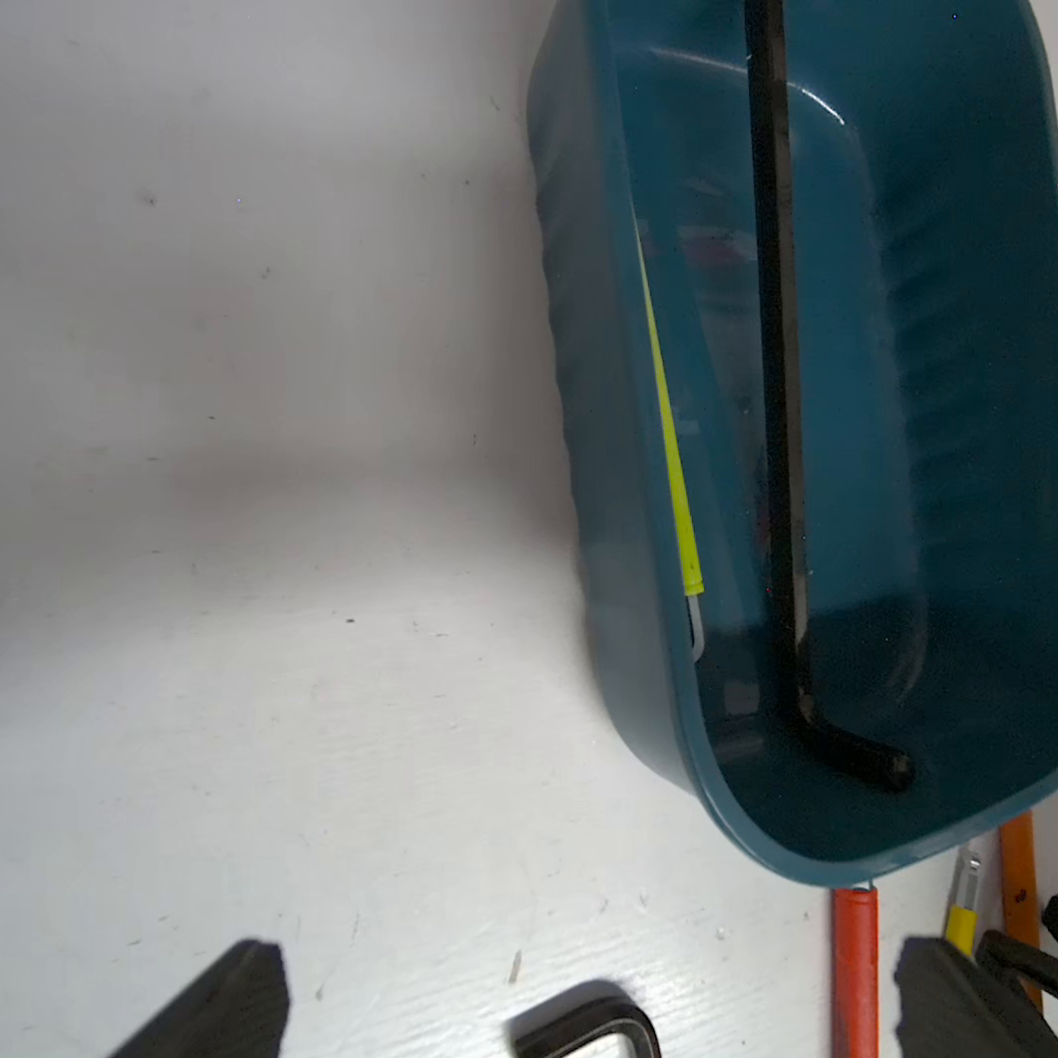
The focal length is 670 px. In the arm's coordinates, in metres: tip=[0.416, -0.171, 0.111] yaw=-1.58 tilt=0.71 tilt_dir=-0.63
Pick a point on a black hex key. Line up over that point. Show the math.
Black hex key: pixel (784, 414)
Going straight down, the gripper lands at: (433, 816)
Offset right in the picture: about 0.101 m
Offset up in the picture: about 0.112 m
Picture right, in the arm's axes = (cos(yaw), sin(yaw)) = (cos(-1.58), sin(-1.58)) = (-0.009, -1.000)
Picture up, in the arm's axes = (-sin(yaw), cos(yaw)) = (1.000, -0.009)
Move = offset right * picture right + offset up * picture up = 0.101 * (-0.009, -1.000) + 0.112 * (1.000, -0.009) = (0.111, -0.102) m
Target = tip + move = (0.416, -0.171) + (0.111, -0.102) = (0.527, -0.273) m
Distance to move = sqrt(0.111^2 + (-0.102)^2) = 0.151 m
Lined up already (within 0.02 m)? 0.151 >= 0.02, so no
